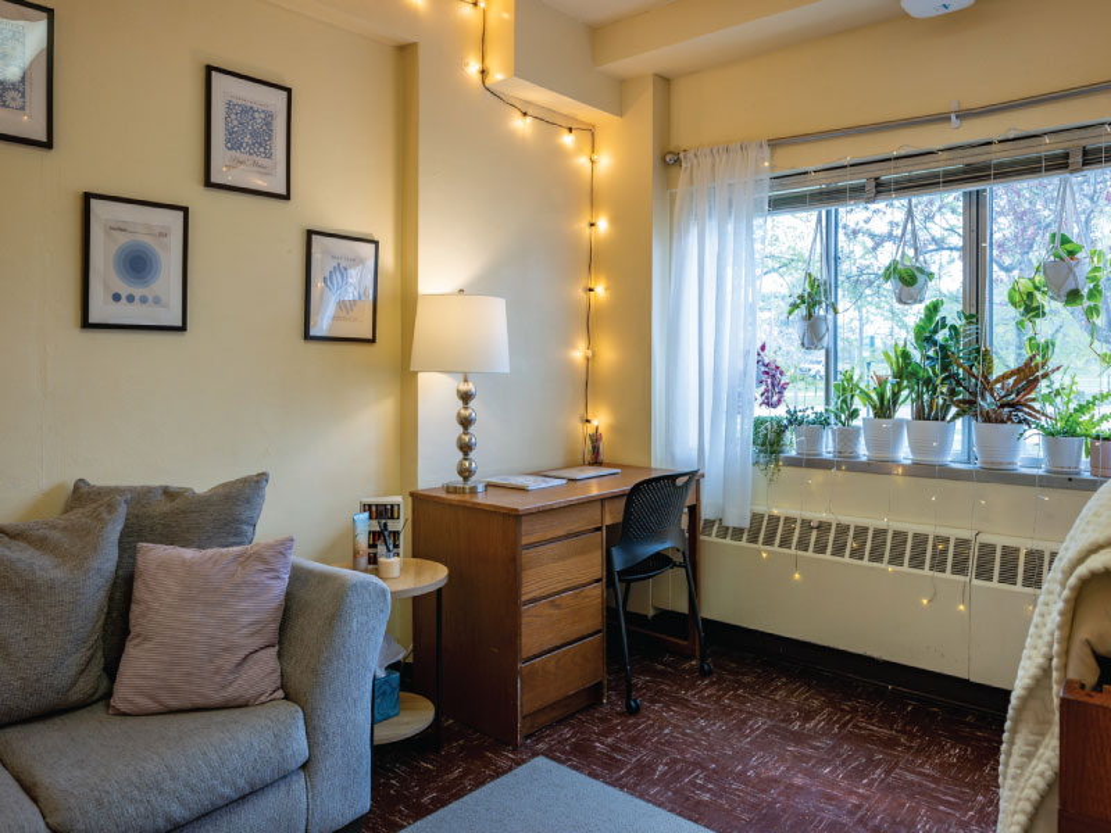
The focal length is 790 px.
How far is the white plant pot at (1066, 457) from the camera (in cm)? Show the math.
Opposite edges: (1043, 453), (1084, 453)
Actual span: about 14.4 cm
Span in pixels = 1084 - 1043 = 41 px
Distance = focal length * actual span / span in pixels = 790 * 14.4 / 41 = 277.5 cm
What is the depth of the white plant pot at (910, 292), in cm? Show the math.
Opposite edges: (891, 287), (927, 287)
Actual span: about 14.3 cm
Span in pixels = 927 - 891 = 36 px
Distance = focal length * actual span / span in pixels = 790 * 14.3 / 36 = 313.8 cm
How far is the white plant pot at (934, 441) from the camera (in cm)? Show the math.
Opposite edges: (906, 434), (954, 434)
Actual span: about 19.0 cm
Span in pixels = 954 - 906 = 48 px
Distance = focal length * actual span / span in pixels = 790 * 19.0 / 48 = 312.7 cm
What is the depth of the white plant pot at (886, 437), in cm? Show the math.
Opposite edges: (863, 438), (905, 438)
Actual span: about 17.1 cm
Span in pixels = 905 - 863 = 42 px
Distance = focal length * actual span / span in pixels = 790 * 17.1 / 42 = 321.6 cm
